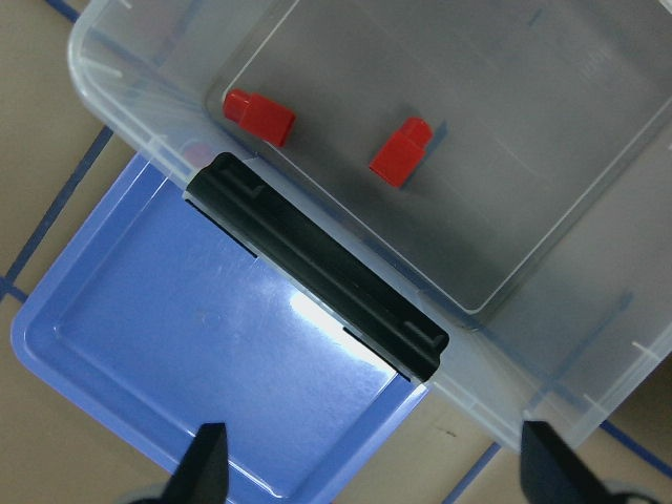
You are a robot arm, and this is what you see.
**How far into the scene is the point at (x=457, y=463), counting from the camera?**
48.8 centimetres

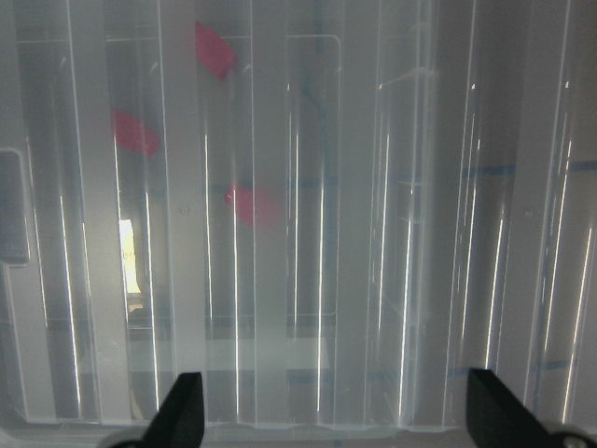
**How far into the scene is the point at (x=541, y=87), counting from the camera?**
46.9 centimetres

